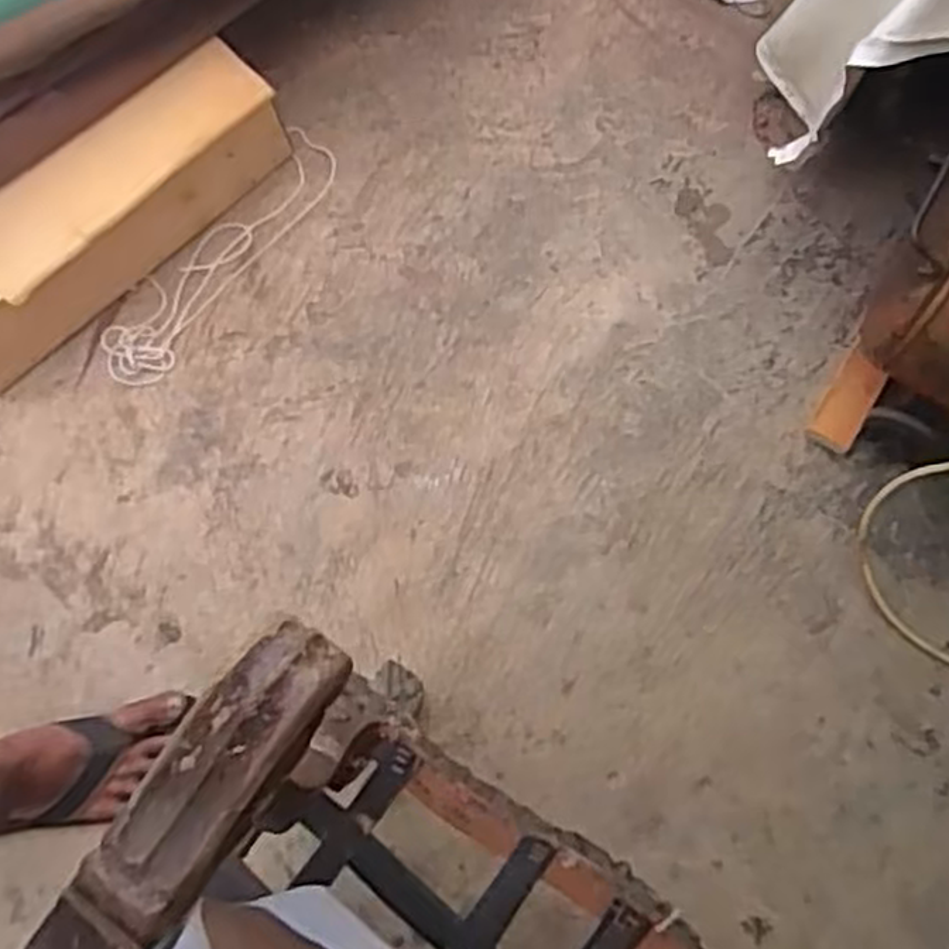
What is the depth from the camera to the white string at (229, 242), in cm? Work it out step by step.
Edges: (319, 144), (110, 379)
Physical span across the line of sight ≈ 39.8 cm
Span in pixels = √((319 − 110)² + (379 − 144)²) = 314 px
Focal length ≈ 980 px
Distance = focal length × physical span / span in pixels = 980 × 39.8 / 314 = 124.2 cm
